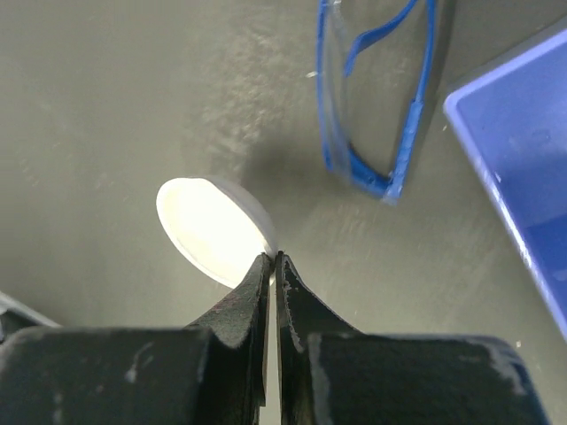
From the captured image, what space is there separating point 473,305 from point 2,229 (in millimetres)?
370

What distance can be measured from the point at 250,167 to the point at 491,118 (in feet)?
0.377

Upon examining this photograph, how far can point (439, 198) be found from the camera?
6.32 inches

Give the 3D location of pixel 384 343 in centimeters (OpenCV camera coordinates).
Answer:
(1.0, 1.2, 3.3)

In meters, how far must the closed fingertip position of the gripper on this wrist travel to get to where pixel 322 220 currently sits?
0.048

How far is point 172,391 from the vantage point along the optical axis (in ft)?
0.099

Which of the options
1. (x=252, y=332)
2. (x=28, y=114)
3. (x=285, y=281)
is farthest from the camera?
(x=28, y=114)

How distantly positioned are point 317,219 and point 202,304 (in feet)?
0.375

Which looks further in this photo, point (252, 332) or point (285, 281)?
point (285, 281)

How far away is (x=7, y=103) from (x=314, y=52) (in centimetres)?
22.1

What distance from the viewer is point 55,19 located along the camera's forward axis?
19.7 centimetres

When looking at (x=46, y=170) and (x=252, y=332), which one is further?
(x=46, y=170)

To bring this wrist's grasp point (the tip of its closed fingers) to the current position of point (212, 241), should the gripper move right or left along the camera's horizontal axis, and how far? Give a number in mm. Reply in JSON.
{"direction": "left", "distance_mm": 31}

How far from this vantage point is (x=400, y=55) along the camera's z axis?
0.143 meters

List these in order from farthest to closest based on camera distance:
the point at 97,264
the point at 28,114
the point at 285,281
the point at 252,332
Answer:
the point at 97,264 → the point at 28,114 → the point at 285,281 → the point at 252,332

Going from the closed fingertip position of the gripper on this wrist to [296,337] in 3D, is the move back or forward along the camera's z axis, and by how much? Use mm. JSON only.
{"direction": "back", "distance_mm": 82}

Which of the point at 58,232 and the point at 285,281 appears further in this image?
the point at 58,232

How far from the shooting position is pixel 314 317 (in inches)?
3.25

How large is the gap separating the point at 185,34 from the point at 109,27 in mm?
49

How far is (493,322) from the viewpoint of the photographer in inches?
6.90

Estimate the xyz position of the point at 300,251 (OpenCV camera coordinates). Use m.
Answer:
(0.010, 0.020, 0.199)

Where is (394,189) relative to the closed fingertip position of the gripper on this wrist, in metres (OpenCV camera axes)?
(0.055, -0.032, 0.012)

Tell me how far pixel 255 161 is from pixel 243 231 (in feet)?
0.151

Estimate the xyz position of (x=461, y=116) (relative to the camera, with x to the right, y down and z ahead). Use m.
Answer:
(0.074, -0.041, 0.144)

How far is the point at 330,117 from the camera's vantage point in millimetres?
164

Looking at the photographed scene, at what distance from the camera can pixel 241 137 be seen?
185 mm

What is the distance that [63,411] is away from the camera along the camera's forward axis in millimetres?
29
